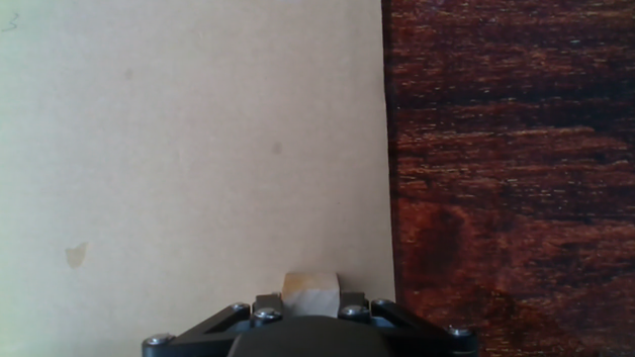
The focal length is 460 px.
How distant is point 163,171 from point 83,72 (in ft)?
0.235

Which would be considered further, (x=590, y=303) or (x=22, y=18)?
(x=590, y=303)

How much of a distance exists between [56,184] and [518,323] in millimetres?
287

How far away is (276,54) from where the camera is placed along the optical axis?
10.35 inches

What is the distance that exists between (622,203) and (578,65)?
3.45 inches

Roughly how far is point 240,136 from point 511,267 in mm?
181

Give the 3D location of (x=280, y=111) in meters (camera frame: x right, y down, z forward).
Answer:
(-0.021, -0.039, 0.265)

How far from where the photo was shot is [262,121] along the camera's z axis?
26.5cm

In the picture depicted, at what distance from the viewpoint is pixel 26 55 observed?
260 millimetres

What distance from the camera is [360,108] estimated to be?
0.267 meters

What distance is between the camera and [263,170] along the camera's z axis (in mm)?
267

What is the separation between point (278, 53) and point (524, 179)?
0.164 metres

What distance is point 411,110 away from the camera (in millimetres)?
272

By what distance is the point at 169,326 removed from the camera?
0.895ft

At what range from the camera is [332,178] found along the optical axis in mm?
269

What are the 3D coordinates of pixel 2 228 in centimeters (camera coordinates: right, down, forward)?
(-18.3, 2.9, 26.7)

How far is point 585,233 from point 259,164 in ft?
0.660

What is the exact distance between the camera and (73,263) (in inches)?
10.60

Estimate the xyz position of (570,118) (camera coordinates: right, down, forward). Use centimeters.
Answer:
(15.1, -3.6, 27.4)
